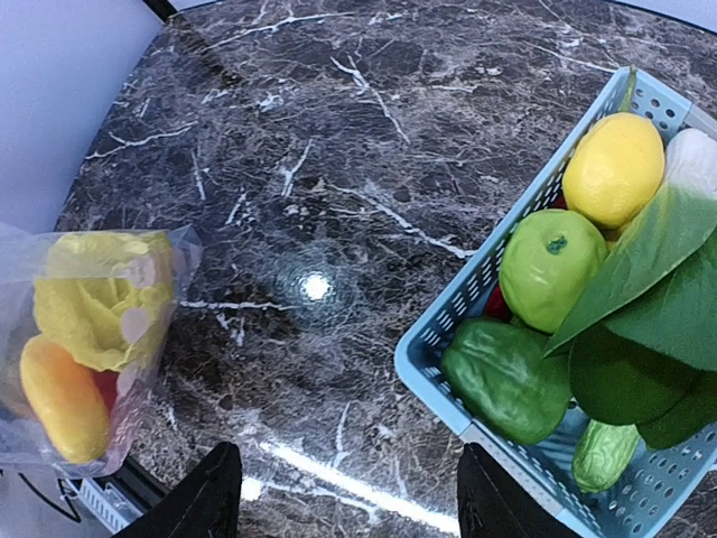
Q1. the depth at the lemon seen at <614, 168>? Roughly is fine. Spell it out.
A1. eighteen centimetres

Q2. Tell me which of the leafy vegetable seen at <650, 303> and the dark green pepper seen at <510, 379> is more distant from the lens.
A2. the dark green pepper

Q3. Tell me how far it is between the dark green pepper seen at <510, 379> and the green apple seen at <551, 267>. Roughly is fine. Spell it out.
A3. seven centimetres

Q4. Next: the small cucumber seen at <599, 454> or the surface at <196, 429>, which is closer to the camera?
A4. the small cucumber seen at <599, 454>

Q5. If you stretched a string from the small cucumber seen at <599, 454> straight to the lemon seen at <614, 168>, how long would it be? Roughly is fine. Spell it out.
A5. eighteen centimetres

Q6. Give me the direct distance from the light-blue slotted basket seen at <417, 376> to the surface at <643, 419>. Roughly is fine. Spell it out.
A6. thirteen centimetres

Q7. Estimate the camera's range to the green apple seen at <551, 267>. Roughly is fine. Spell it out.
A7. nineteen centimetres

